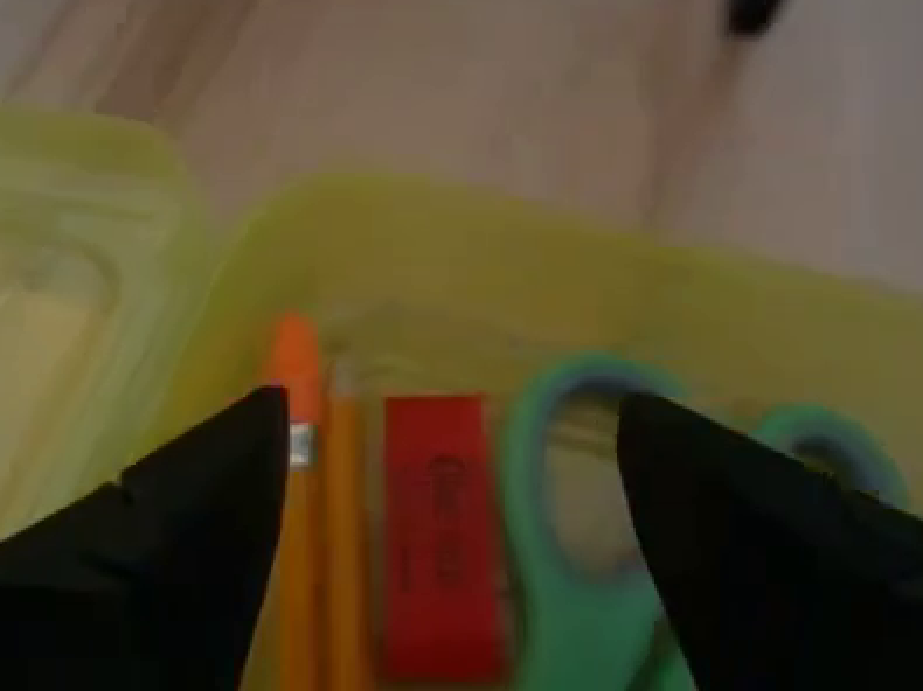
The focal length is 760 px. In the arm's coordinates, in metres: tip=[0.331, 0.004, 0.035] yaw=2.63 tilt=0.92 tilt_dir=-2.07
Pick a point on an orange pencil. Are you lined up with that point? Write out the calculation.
Orange pencil: pixel (290, 353)
Spot straight below the gripper: (455, 504)
Offset right in the image: about -0.032 m
Offset up in the image: about 0.028 m
Image right, in the arm's axes = (cos(yaw), sin(yaw)) = (cos(2.63), sin(2.63)) = (-0.872, 0.490)
Image up, in the arm's axes = (-sin(yaw), cos(yaw)) = (-0.490, -0.872)
Move = offset right * image right + offset up * image up = -0.032 * (-0.872, 0.490) + 0.028 * (-0.490, -0.872) = (0.014, -0.040) m
Goal = tip + move = (0.331, 0.004) + (0.014, -0.040) = (0.345, -0.036) m
Distance to move = sqrt(0.014^2 + (-0.040)^2) = 0.042 m
Lined up (within 0.02 m)? 0.042 >= 0.02, so no
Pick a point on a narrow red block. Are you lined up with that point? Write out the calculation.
Narrow red block: pixel (442, 601)
Spot straight below the gripper: (455, 504)
Offset right in the image: about -0.003 m
Offset up in the image: about -0.017 m
Image right, in the arm's axes = (cos(yaw), sin(yaw)) = (cos(2.63), sin(2.63)) = (-0.872, 0.490)
Image up, in the arm's axes = (-sin(yaw), cos(yaw)) = (-0.490, -0.872)
Move = offset right * image right + offset up * image up = -0.003 * (-0.872, 0.490) + (-0.017) * (-0.490, -0.872) = (0.011, 0.013) m
Goal = tip + move = (0.331, 0.004) + (0.011, 0.013) = (0.342, 0.017) m
Distance to move = sqrt(0.011^2 + 0.013^2) = 0.017 m
Lined up (within 0.02 m)? 0.017 < 0.02, so yes
